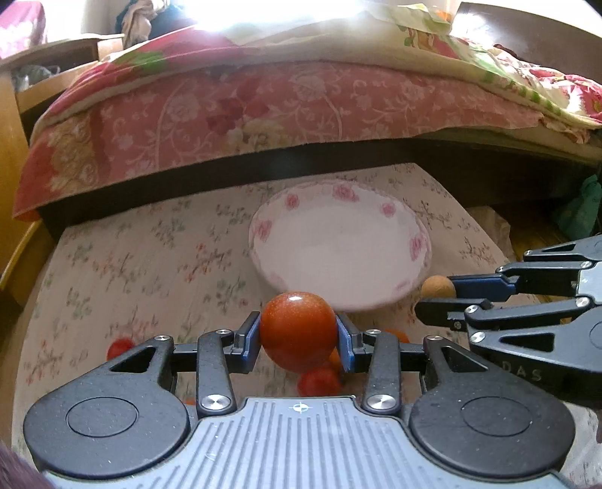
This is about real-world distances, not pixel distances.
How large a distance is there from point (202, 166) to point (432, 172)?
1.237 ft

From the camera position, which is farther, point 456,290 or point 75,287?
point 75,287

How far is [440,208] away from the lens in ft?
1.151

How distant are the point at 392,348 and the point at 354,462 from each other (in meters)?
0.053

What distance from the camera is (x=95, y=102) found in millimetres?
254

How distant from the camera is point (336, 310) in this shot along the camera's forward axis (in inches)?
8.38

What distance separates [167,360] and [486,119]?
57.1cm

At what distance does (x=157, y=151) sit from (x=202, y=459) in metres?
0.361

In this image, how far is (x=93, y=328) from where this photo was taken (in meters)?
0.217

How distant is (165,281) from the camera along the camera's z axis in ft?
0.871

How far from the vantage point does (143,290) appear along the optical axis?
255 mm

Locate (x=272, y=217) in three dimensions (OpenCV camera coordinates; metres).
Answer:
(-0.029, -0.040, 0.303)

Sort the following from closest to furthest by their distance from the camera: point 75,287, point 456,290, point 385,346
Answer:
1. point 385,346
2. point 456,290
3. point 75,287

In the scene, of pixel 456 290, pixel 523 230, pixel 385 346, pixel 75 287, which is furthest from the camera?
pixel 523 230

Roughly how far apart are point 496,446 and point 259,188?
1.227 ft

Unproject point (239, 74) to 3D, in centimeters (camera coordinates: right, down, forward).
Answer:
(-7.6, -22.6, 29.4)

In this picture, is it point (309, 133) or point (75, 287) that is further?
point (309, 133)

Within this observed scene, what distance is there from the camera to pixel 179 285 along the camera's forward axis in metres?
0.262

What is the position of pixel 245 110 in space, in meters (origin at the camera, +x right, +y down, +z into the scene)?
(-0.069, -0.180, 0.316)

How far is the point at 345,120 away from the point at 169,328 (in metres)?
0.332

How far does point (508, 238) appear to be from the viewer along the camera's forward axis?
67.6 centimetres

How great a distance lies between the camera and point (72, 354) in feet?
0.630

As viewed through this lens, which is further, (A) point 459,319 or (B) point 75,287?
(B) point 75,287
